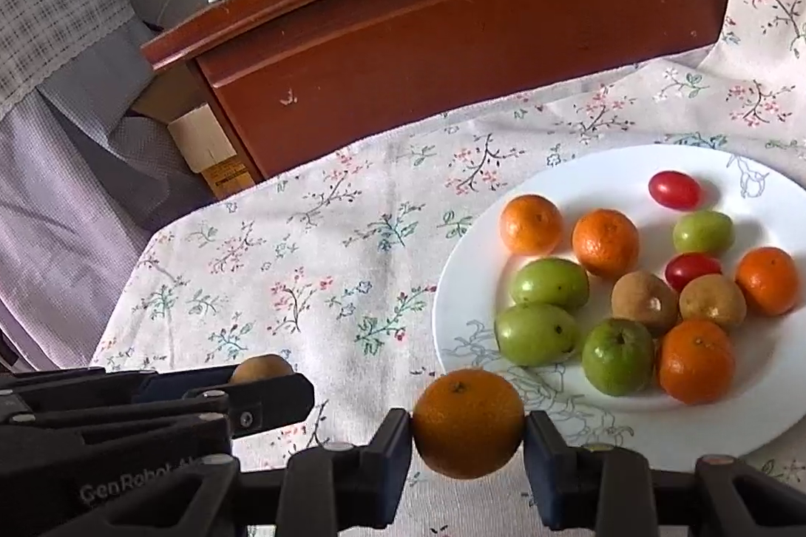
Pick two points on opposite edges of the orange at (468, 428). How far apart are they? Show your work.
Actual size: about 2.9 cm
Endpoints: (468, 368), (468, 478)
Size in the image = 478 - 368 = 110 px
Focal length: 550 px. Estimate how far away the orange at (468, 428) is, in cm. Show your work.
Distance from the camera = focal length * actual size / size in the image = 550 * 2.9 / 110 = 14.5 cm
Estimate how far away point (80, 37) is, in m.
0.474
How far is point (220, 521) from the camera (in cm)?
7.1
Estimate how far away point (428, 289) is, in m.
0.307
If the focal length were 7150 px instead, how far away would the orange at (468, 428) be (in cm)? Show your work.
Distance from the camera = focal length * actual size / size in the image = 7150 * 2.9 / 110 = 188.5 cm
